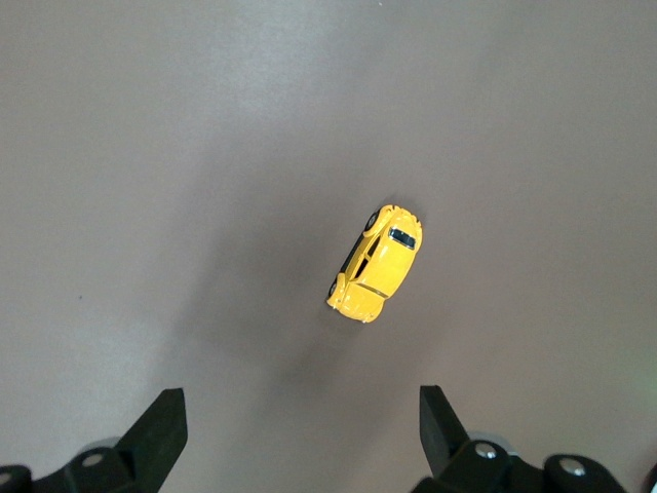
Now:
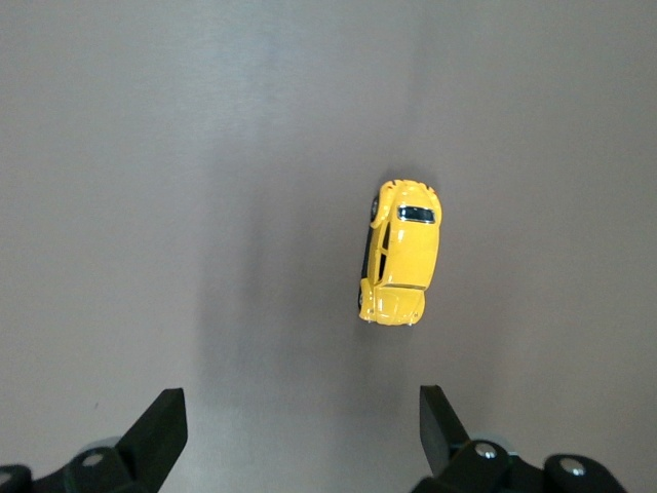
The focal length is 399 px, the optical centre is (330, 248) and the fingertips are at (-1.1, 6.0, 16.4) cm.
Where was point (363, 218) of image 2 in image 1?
[359, 225]
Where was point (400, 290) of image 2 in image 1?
[368, 292]
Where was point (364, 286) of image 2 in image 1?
[340, 279]
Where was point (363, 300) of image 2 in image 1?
[335, 290]
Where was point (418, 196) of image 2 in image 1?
[408, 225]
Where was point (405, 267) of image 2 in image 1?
[379, 275]
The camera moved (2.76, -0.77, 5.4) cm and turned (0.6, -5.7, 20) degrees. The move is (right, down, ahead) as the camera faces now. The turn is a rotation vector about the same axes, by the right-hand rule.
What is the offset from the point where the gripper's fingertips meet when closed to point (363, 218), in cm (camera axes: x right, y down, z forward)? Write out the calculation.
Same point in image 1: (359, 225)
Lens distortion: small
Corrected for the turn = (359, 225) rotated by (-0.6, 5.7, -20) degrees = (389, 213)
Shift in x = 389 - 363 = 26 px
Pixels from centre = 389 - 330 = 59 px
Depth = (focal length * move right - pixels from centre * move ahead) / shift = (399 * 2.76 - 59 * 5.4) / 26 = (1101.24 - 318.6) / 26 = 782.64 / 26 = 30.1 cm
Right of the camera = (x - centre x) * depth / focal length = (363 - 330) * 30.1 / 399 = 2.5 cm
Down from the camera = (y - centre y) * depth / focal length = (218 - 248) * 30.1 / 399 = -2.3 cm
From the fingertips = (right, down, depth) - fingertips = (2.5, -2.3, 30.1) - (-1.1, 6.0, 16.4) = (3.6, -8.3, 13.7) cm
Is that point where the fingertips would close? no
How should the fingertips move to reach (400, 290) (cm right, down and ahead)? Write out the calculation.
Same point in image 1: (368, 292)
Lens distortion: small
Corrected for the turn = (368, 292) rotated by (-0.6, 5.7, -20) degrees = (422, 274)
Shift in x = 422 - 400 = 22 px
Pixels from centre = 422 - 330 = 92 px
Depth = (focal length * move right - pixels from centre * move ahead) / shift = (399 * 2.76 - 92 * 5.4) / 22 = (1101.24 - 496.8) / 22 = 604.44 / 22 = 27.5 cm
Right of the camera = (x - centre x) * depth / focal length = (400 - 330) * 27.5 / 399 = 4.8 cm
Down from the camera = (y - centre y) * depth / focal length = (290 - 248) * 27.5 / 399 = 2.9 cm
From the fingertips = (right, down, depth) - fingertips = (4.8, 2.9, 27.5) - (-1.1, 6.0, 16.4) = (5.9, -3.1, 11.1) cm
Is that point where the fingertips would close? no
